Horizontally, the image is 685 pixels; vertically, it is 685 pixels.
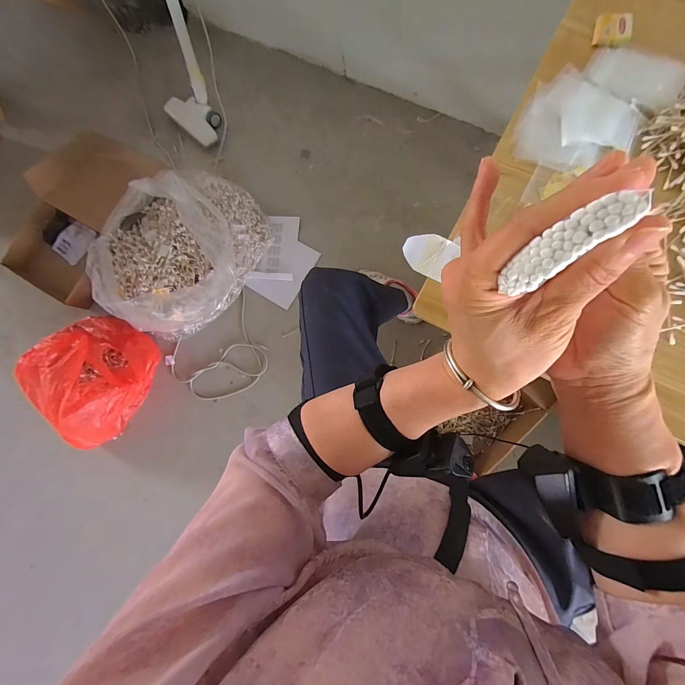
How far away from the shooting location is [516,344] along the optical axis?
0.166 metres

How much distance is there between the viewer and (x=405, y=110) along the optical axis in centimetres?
102.6

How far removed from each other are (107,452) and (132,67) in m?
1.398

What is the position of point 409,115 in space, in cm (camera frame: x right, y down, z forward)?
(22.1, -74.4, 102.1)

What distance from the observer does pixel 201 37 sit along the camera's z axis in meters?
0.972

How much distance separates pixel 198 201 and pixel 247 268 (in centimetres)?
22.7

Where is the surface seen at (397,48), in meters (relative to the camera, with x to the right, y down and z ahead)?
(0.163, -0.873, 0.925)

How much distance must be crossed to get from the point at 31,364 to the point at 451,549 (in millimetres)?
1268

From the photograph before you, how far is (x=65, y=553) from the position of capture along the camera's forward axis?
3.448ft

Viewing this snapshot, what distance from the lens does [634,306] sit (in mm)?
181

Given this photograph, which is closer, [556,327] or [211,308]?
[556,327]

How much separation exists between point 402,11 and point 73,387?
4.627 feet

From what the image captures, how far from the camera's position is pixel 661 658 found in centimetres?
21.1

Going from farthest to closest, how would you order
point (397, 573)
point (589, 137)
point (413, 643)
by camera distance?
point (589, 137) > point (397, 573) > point (413, 643)

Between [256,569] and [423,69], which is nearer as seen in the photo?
[256,569]

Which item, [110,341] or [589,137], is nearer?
[589,137]

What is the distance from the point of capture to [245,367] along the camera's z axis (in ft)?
3.403

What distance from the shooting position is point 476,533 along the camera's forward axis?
0.343 meters

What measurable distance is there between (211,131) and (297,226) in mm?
468

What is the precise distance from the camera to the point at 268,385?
101.9cm

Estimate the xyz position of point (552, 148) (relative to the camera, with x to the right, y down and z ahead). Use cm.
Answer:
(31.4, -29.0, 46.5)

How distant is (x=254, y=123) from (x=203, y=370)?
892 millimetres

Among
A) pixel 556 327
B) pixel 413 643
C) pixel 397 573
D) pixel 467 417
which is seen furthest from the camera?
pixel 467 417
